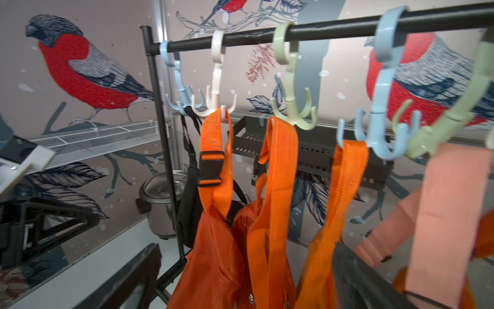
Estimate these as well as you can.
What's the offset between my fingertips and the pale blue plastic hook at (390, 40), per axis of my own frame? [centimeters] 12.8cm to the right / 10.3cm up / 11.9cm forward
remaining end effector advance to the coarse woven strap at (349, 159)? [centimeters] 10.1cm
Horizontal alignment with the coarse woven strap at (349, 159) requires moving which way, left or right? Right
